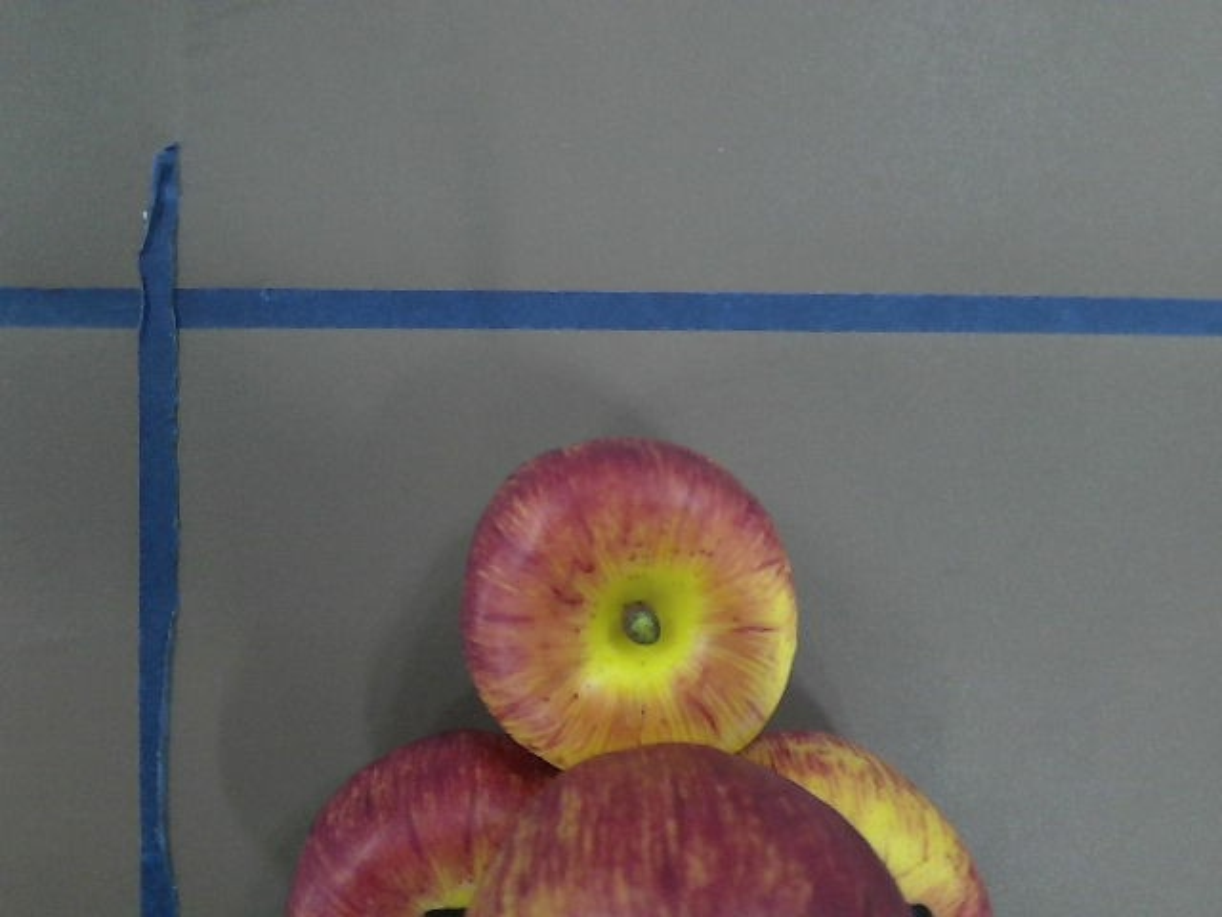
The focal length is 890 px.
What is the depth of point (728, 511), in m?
0.165
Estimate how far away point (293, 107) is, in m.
0.215
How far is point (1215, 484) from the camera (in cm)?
22.9
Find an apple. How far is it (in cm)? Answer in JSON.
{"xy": [631, 606], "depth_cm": 16.3}
